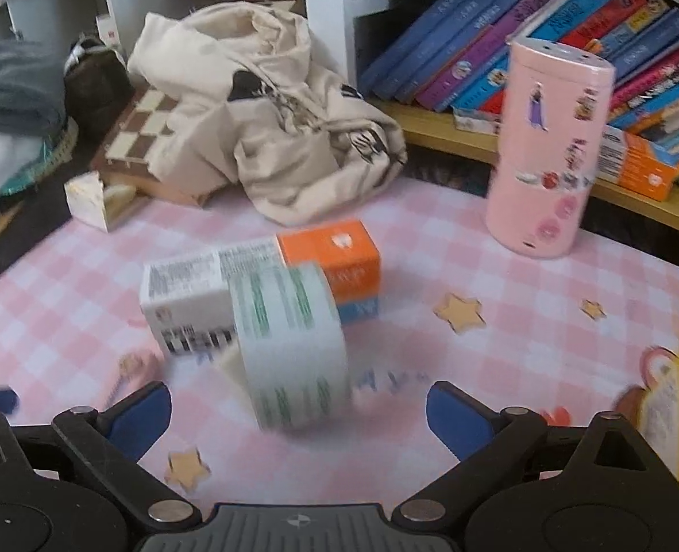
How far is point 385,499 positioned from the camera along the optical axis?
0.199 meters

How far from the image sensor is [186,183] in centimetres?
35.4

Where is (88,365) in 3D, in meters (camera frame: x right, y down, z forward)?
(-0.174, 0.063, 0.259)

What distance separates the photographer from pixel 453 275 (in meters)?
0.322

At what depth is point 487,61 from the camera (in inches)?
15.60

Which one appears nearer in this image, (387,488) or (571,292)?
(387,488)

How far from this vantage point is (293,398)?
0.185m

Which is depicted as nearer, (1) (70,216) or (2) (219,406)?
(2) (219,406)

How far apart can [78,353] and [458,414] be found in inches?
10.66

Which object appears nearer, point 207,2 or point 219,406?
point 219,406

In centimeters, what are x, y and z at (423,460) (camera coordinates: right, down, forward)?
(4.7, 9.9, 21.4)

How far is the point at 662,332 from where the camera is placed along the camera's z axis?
0.271 meters

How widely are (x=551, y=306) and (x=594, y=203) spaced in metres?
0.168

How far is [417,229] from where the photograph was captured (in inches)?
14.32

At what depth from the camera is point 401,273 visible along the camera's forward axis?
325mm

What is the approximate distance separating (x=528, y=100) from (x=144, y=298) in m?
0.287

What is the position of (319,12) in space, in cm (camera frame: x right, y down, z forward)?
(-1.3, -25.3, 35.7)

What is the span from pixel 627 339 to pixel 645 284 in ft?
0.255

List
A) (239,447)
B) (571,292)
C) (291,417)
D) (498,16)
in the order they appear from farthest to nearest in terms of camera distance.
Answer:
(498,16) > (571,292) > (239,447) > (291,417)

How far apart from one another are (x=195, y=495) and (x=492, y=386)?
0.601 ft

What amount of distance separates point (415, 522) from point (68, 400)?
268 mm

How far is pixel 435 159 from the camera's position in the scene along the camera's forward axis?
46.2cm

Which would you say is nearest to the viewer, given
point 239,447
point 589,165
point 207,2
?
point 239,447
